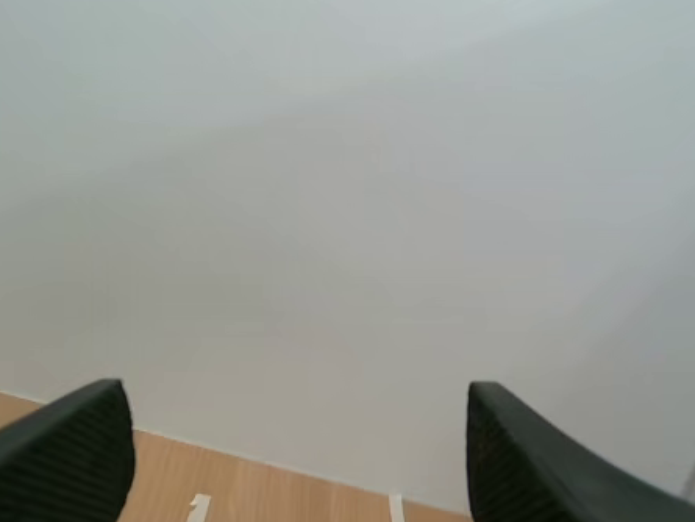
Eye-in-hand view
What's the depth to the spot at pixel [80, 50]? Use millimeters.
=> 432 mm
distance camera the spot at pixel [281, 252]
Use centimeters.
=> 48.0 cm
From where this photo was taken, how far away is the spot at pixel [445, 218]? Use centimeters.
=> 47.4 cm
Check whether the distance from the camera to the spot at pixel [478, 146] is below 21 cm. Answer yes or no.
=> no
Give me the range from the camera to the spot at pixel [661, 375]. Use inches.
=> 20.6 in
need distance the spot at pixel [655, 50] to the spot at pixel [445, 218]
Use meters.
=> 0.202 m
